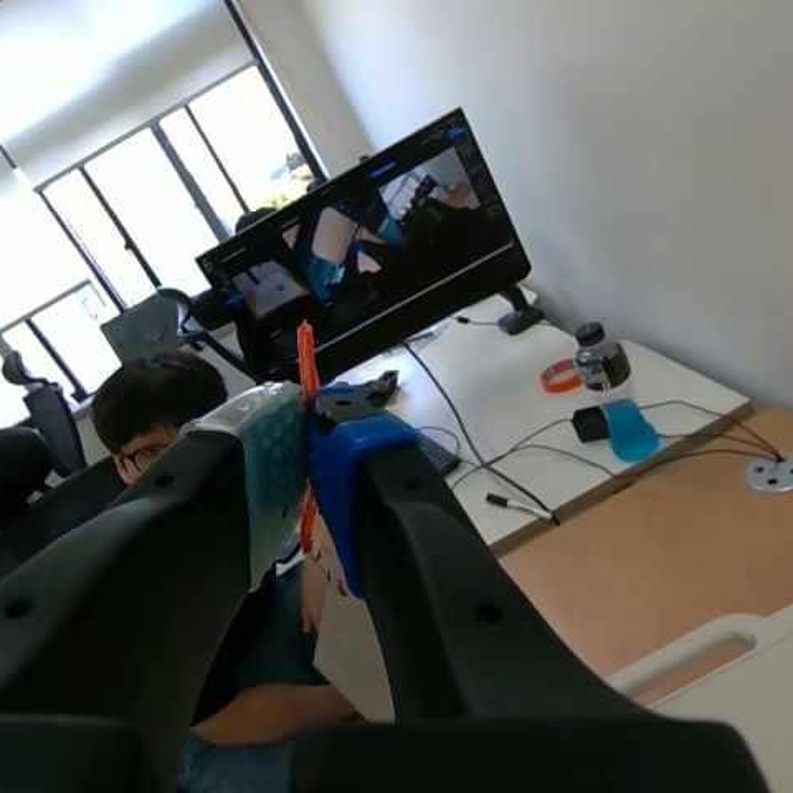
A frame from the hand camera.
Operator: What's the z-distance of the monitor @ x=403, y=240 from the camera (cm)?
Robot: 134.6 centimetres
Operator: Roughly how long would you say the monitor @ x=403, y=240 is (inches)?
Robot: 24.0 inches
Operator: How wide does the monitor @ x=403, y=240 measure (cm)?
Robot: 36.3 centimetres
